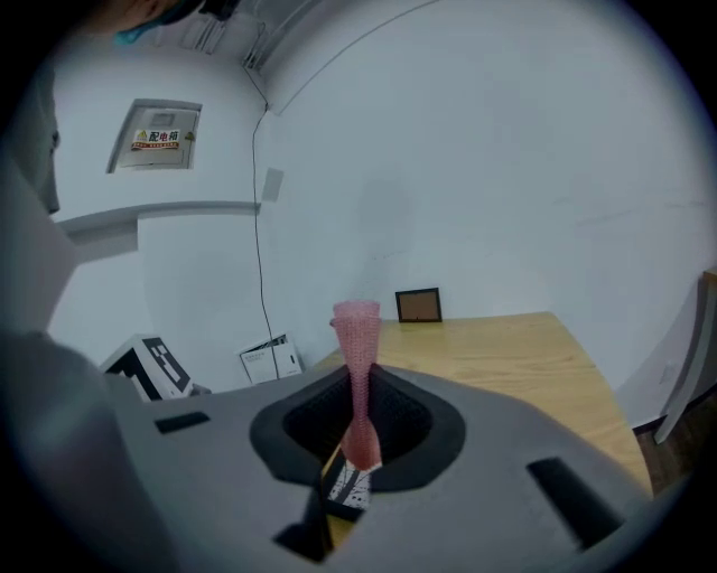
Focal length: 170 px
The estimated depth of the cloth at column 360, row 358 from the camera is 9.7 cm.
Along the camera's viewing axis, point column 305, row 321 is 93.4 cm out.
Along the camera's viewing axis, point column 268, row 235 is 94.1 cm out.
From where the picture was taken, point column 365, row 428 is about 9.0 cm away.
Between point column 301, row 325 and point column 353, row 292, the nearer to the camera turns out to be point column 353, row 292.
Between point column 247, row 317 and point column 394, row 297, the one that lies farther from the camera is point column 247, row 317.
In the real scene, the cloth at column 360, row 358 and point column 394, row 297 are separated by 51.1 cm, point to point.
